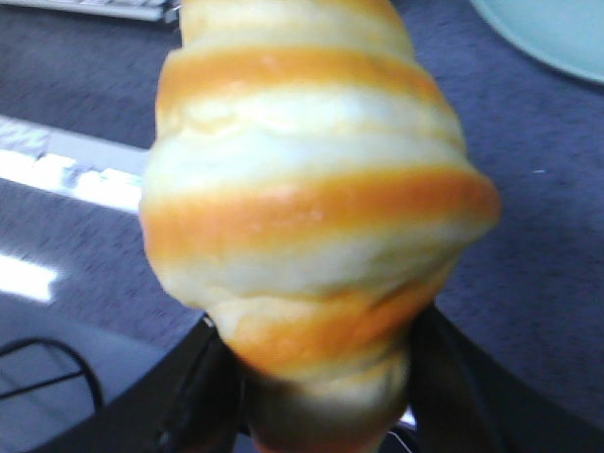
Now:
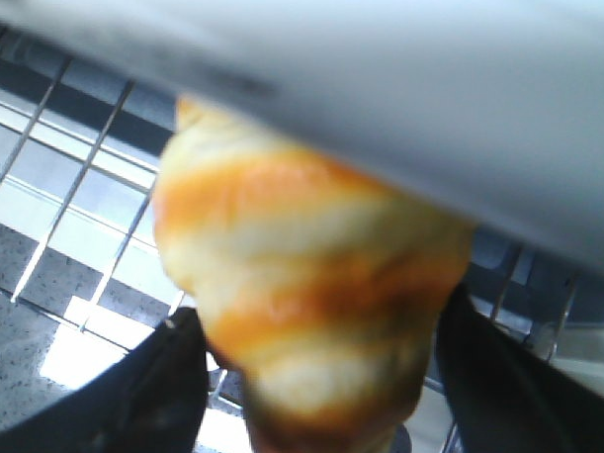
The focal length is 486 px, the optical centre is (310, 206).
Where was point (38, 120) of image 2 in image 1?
out of view
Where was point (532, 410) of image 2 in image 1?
on the gripper
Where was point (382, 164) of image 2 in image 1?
out of view
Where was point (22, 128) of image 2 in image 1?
out of view
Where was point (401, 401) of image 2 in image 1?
on the gripper
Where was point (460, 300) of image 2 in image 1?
on the gripper
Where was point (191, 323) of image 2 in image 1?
on the gripper
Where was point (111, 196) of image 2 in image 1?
out of view
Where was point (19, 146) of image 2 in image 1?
out of view
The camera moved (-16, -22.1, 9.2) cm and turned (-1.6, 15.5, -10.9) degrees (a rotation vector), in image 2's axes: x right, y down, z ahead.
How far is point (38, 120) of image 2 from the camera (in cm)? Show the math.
Match in image 1: out of view, so can't triangulate
Estimated depth ≈ 19.9 cm
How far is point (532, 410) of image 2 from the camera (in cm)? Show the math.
Match in image 1: it moves with the camera, so can't triangulate
Estimated depth ≈ 7.1 cm
